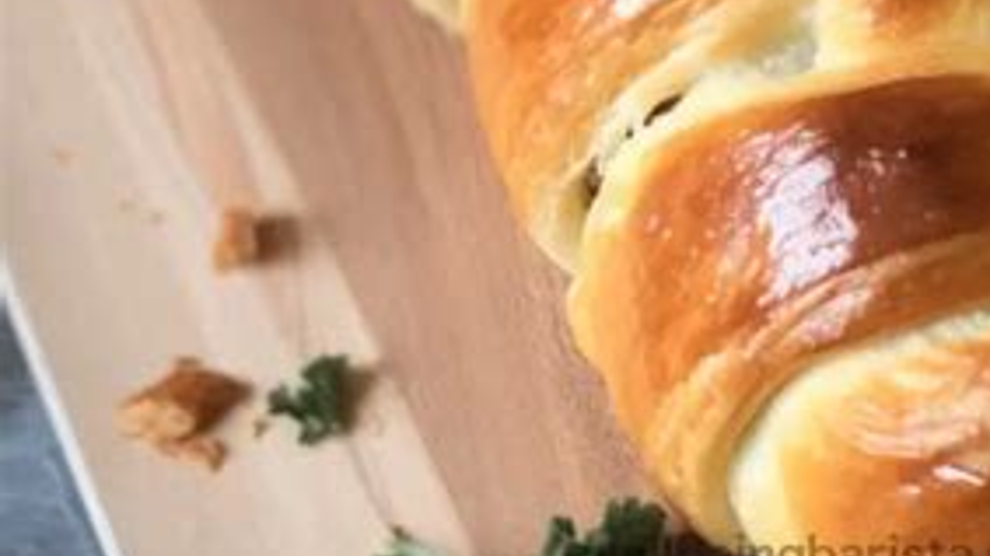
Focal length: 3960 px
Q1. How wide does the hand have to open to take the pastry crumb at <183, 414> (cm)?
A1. Approximately 1.7 centimetres.

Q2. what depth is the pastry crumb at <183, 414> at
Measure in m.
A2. Looks like 0.505 metres.

